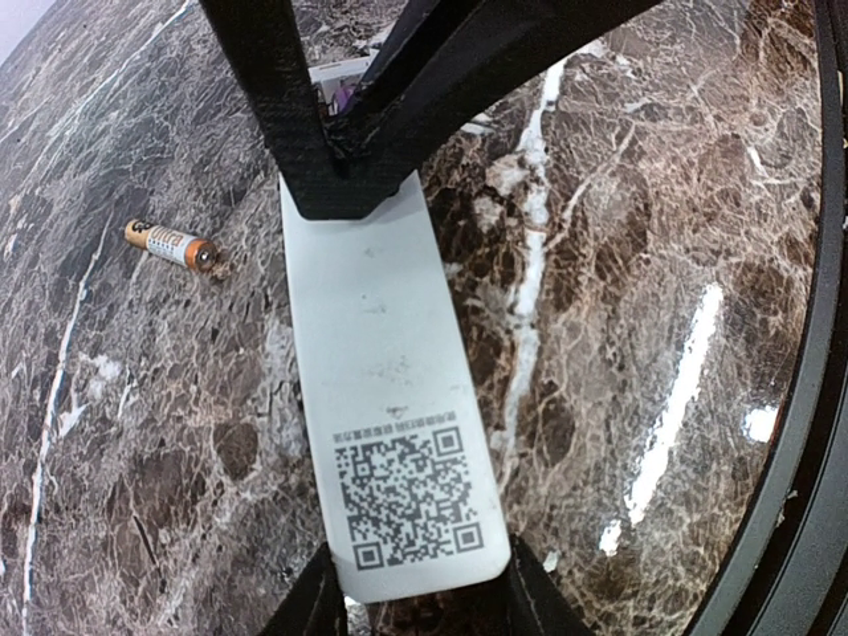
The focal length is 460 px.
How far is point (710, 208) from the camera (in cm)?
10.8
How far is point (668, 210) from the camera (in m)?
0.11
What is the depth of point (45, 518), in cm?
12.7
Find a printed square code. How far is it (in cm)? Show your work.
Position in the image: (404, 484)
Endpoints: (344, 511), (471, 486)
Span in the image = √((471 − 344)² + (511 − 486)²) = 129 px
Physical span ≈ 2.5 cm
Depth = focal length × physical span / span in the image = 460 × 2.5 / 129 = 8.9 cm
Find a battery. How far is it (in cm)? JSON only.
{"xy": [175, 245], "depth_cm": 13.2}
